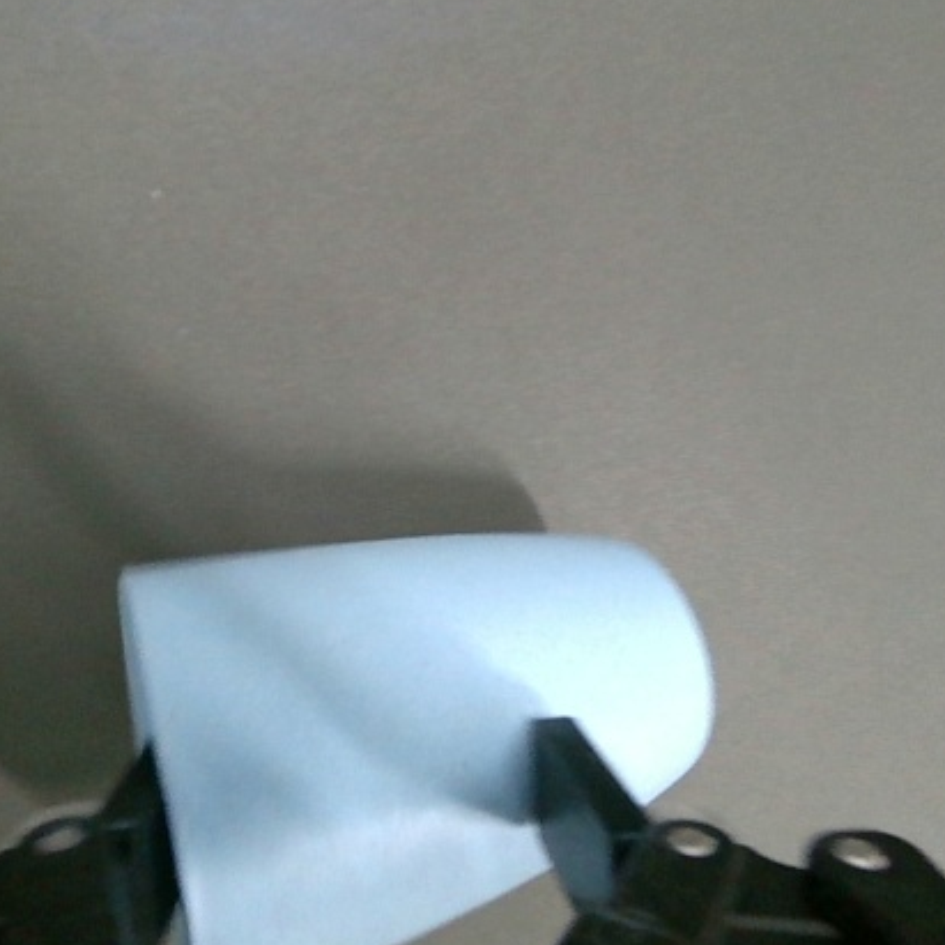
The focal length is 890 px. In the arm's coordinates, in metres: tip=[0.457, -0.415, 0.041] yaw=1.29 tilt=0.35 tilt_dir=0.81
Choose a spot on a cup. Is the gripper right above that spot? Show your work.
Cup: pixel (403, 718)
Going straight down, the gripper lands at: (378, 788)
Error right in the image: about -0.001 m
Error up in the image: about 0.028 m
Image right, in the arm's axes = (cos(yaw), sin(yaw)) = (cos(1.29), sin(1.29)) = (0.277, 0.961)
Image up, in the arm's axes = (-sin(yaw), cos(yaw)) = (-0.961, 0.277)
Move = error right * image right + error up * image up = -0.001 * (0.277, 0.961) + 0.028 * (-0.961, 0.277) = (-0.027, 0.007) m
Target = tip + move = (0.457, -0.415) + (-0.027, 0.007) = (0.430, -0.408) m
Length of the move = sqrt((-0.027)^2 + 0.007^2) = 0.028 m
Lined up (within 0.02 m)? 0.028 >= 0.02, so no
